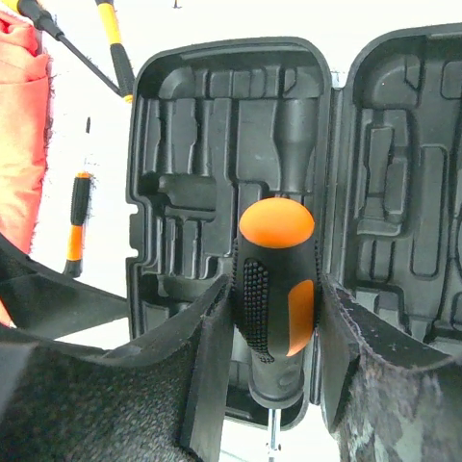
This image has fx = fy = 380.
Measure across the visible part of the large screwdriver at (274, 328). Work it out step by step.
Physical span ≈ 2.6 cm
Edge pixels: (238, 327), (313, 331)
Apparent span = √((313 - 238)² + (331 - 327)²) = 75 px
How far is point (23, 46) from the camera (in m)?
0.309
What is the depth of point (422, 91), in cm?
21.4
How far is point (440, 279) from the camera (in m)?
0.226
